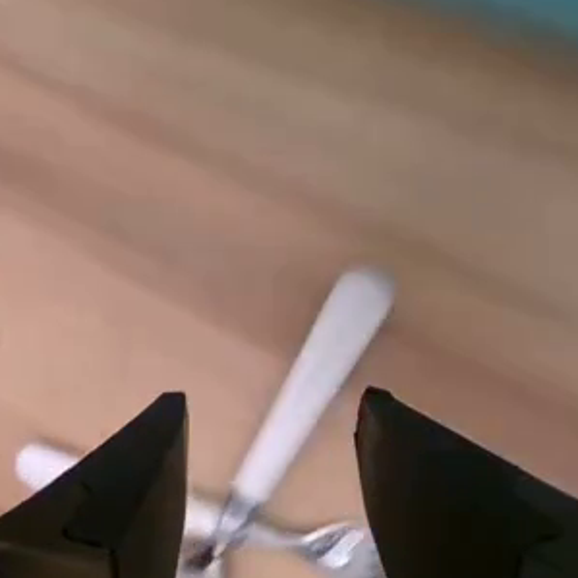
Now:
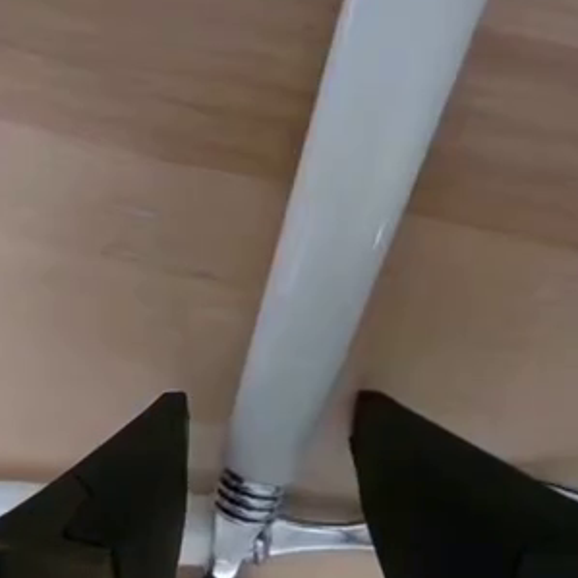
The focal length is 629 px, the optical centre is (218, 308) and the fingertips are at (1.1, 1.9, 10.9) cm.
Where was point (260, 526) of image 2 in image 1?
[243, 525]
